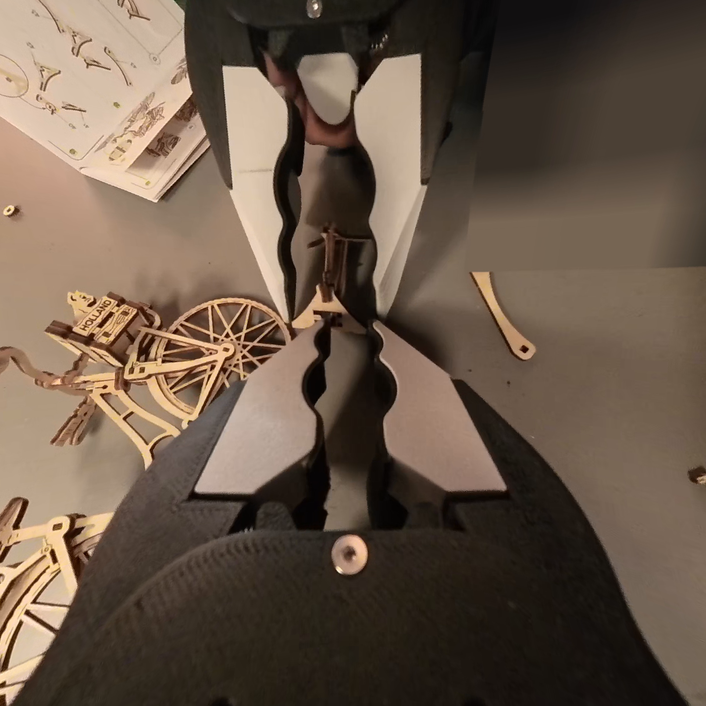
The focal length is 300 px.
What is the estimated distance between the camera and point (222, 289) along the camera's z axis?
0.582ft

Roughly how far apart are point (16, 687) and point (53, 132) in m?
0.315

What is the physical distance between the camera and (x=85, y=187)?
0.732 feet

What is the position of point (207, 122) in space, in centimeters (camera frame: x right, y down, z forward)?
(-5.8, -9.2, 11.8)

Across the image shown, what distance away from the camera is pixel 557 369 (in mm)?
137

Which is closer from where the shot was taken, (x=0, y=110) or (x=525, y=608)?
(x=525, y=608)

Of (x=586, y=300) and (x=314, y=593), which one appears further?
(x=586, y=300)

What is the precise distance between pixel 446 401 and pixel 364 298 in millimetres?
90

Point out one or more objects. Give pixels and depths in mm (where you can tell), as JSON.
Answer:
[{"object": "built wooden bicycle", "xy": [152, 359], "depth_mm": 146}, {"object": "small crate", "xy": [101, 330], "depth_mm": 131}, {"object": "instruction booklet", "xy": [91, 88], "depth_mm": 224}, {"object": "curved flat strip", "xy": [500, 317], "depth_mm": 144}, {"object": "tiny ring", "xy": [9, 209]}]

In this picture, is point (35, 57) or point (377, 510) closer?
point (377, 510)

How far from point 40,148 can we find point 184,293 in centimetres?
21.6

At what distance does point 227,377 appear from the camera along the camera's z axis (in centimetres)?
14.7

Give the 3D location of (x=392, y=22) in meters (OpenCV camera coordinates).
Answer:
(0.013, -0.113, 0.102)

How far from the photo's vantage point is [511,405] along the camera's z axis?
135mm

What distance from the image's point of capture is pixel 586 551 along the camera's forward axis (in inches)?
2.14

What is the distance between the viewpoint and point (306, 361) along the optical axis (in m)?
0.104

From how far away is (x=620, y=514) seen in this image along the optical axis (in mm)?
117
